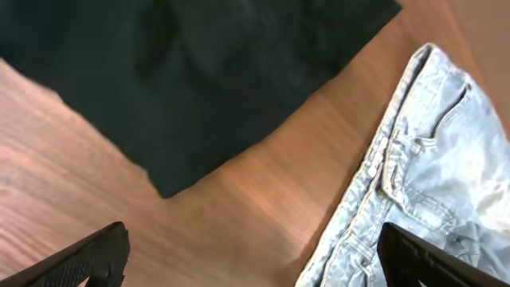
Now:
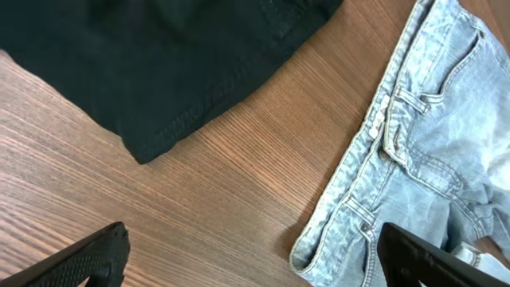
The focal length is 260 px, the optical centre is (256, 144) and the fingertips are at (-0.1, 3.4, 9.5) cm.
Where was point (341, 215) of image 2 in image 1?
[342, 251]
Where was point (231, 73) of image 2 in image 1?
[251, 118]
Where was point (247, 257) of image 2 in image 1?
out of view
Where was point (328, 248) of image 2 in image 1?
[330, 283]
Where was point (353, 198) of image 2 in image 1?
[353, 234]
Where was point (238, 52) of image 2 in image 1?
[259, 100]
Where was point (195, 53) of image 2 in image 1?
[222, 102]
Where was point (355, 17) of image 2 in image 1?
[360, 67]
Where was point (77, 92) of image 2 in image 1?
[115, 130]
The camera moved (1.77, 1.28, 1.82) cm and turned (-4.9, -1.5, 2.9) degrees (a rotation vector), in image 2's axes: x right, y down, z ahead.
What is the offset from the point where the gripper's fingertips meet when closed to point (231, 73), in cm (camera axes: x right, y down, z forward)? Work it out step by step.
In image 1: (251, 118)
Lens distortion: small
Without the rotation = (251, 118) rotated by (4.9, 1.5, -2.9) degrees = (256, 95)
Parallax in x = 256 - 231 = 25 px
Pixels from centre = 256 - 256 = 0 px
Depth = (focal length * move right - pixels from centre * move ahead) / parallax = (260 * 1.77 - 0 * 1.82) / 25 = (460.2 - 0) / 25 = 460.2 / 25 = 18.4 cm
Right of the camera = (x - centre x) * depth / focal length = (231 - 256) * 18.4 / 260 = -1.8 cm
Down from the camera = (y - centre y) * depth / focal length = (73 - 144) * 18.4 / 260 = -5.0 cm
From the fingertips = (right, down, depth) - fingertips = (-1.8, -5.0, 18.4) - (-0.1, 3.4, 9.5) = (-1.7, -8.4, 8.9) cm
Between the fingers? no
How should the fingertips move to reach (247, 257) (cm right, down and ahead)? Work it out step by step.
In image 1: out of view, so can't triangulate
Depth: about 25.6 cm
Right of the camera = (x - centre x) * depth / focal length = (247 - 256) * 25.6 / 260 = -0.9 cm
Down from the camera = (y - centre y) * depth / focal length = (257 - 144) * 25.6 / 260 = 11.1 cm
From the fingertips = (right, down, depth) - fingertips = (-0.9, 11.1, 25.6) - (-0.1, 3.4, 9.5) = (-0.8, 7.7, 16.1) cm
Between the fingers? no
